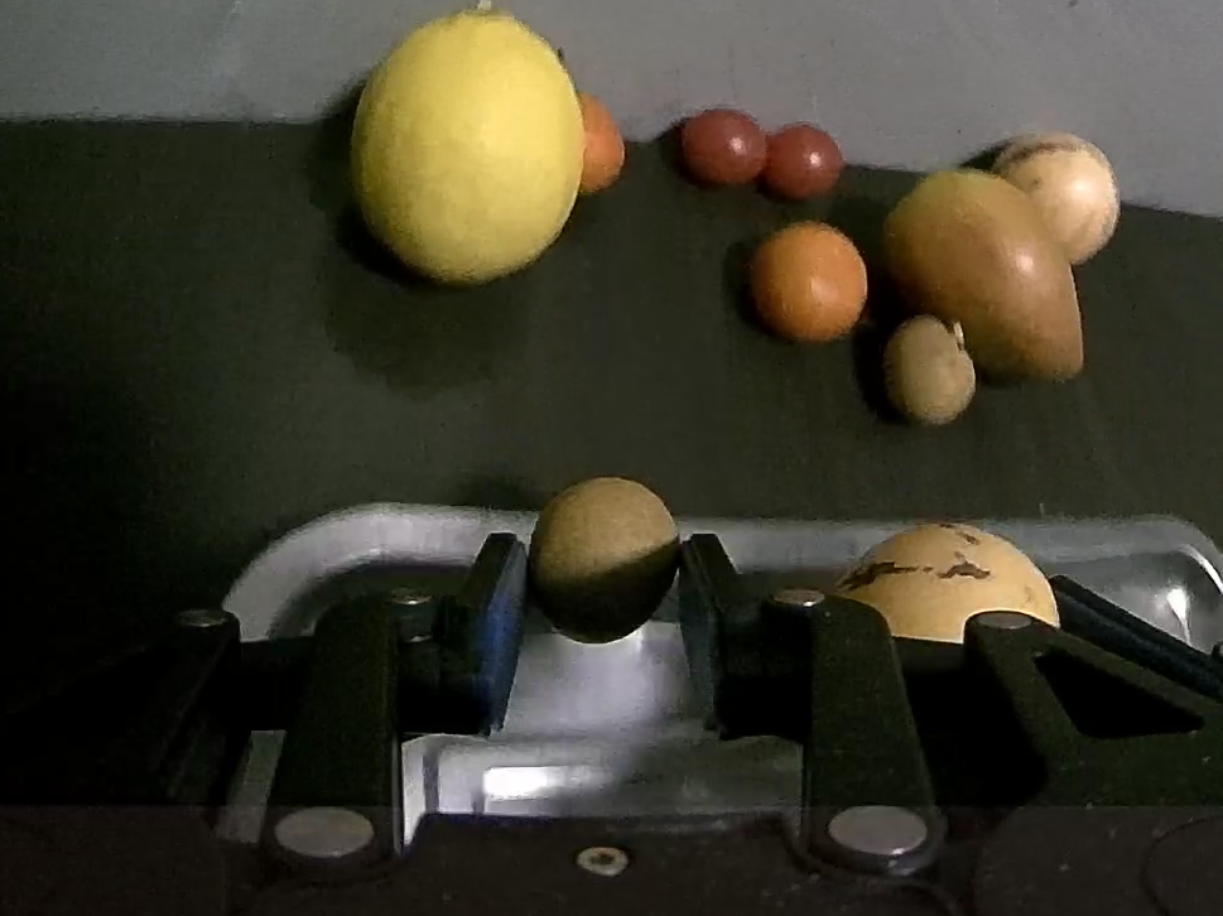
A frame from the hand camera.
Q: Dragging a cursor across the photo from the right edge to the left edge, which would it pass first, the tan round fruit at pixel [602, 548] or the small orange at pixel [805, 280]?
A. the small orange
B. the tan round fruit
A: A. the small orange
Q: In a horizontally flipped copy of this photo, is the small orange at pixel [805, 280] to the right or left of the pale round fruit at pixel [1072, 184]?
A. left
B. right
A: B. right
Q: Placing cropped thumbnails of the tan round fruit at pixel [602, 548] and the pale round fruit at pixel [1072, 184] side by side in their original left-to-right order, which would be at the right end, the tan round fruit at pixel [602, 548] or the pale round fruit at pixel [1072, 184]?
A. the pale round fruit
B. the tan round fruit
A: A. the pale round fruit
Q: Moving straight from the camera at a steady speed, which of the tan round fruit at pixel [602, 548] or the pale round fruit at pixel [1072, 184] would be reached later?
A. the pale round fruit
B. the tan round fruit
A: A. the pale round fruit
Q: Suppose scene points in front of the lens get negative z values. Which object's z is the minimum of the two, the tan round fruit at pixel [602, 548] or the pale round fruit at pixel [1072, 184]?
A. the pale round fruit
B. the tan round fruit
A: A. the pale round fruit
